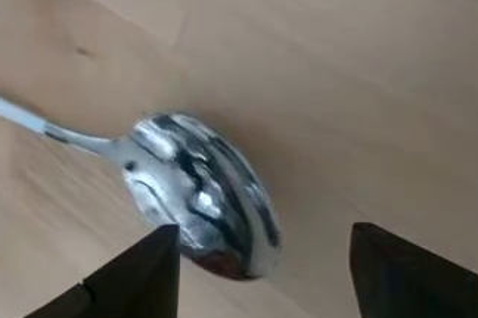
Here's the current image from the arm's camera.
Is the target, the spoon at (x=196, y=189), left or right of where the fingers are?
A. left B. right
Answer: A
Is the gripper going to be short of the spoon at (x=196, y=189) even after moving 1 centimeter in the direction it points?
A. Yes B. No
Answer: A
